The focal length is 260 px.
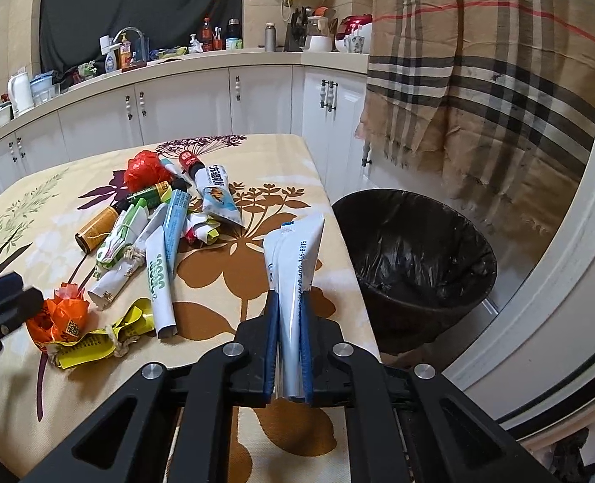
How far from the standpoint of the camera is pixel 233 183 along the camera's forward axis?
29.9 cm

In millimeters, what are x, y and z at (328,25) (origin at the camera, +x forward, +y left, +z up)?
(1040, -176, 1150)

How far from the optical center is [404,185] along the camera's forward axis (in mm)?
628

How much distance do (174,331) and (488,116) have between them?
1.536 ft

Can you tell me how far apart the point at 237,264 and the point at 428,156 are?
1.412 ft

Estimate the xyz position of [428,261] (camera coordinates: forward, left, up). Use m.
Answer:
(0.446, -0.245, -0.038)

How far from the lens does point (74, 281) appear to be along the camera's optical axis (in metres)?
0.17

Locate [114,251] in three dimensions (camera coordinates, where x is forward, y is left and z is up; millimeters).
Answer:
(172, 146, -9)

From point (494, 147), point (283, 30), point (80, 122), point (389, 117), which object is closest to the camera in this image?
point (494, 147)

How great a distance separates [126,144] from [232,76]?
586 mm

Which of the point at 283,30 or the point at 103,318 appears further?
the point at 283,30

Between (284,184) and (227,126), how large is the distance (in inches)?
39.29

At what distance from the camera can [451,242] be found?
41.8 cm

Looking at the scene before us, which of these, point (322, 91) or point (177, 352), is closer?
point (177, 352)

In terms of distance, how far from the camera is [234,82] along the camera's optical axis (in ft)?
3.25

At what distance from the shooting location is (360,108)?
731 millimetres

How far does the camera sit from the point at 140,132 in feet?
3.20

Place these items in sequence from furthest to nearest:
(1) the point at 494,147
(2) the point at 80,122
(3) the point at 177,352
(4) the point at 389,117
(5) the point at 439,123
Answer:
(2) the point at 80,122, (4) the point at 389,117, (5) the point at 439,123, (1) the point at 494,147, (3) the point at 177,352

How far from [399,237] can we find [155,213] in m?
0.41

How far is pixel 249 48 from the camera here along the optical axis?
4.294ft

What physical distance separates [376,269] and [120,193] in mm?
437

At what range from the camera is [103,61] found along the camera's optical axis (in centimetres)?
102.3

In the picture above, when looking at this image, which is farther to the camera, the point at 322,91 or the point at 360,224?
the point at 322,91
